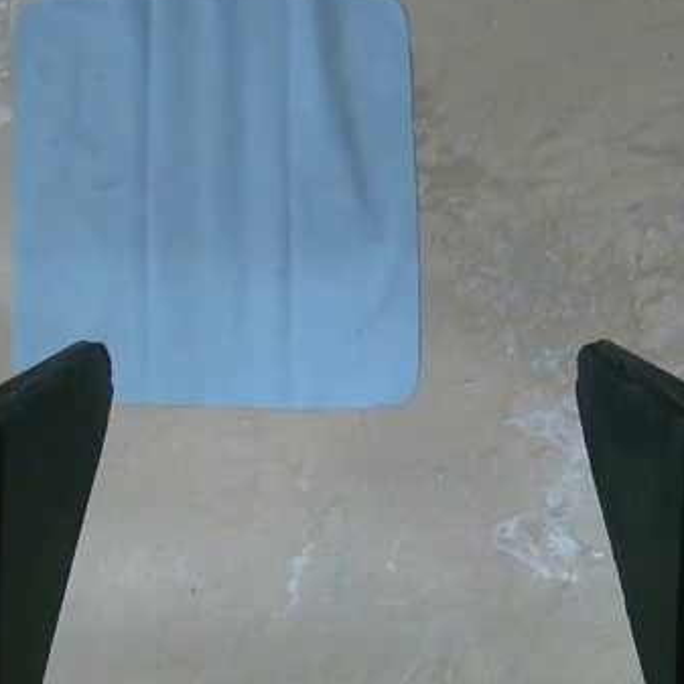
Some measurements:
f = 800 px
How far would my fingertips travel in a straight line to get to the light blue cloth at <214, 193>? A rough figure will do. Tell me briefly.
roughly 13 cm
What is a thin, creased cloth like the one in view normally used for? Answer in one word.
Wiping
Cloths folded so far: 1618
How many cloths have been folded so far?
So far, 1618 cloths have been folded.
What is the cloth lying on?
The cloth is lying on a worn, brownish surface.
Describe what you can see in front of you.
A light blue cloth with rounded corners and a few creases lies flat on a worn, tan-brown surface. The surface has whitish patches and rough marks, mostly to the right. Your two dark gripper fingers show at the left and right edges.
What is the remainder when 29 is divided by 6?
The remainder is 5.
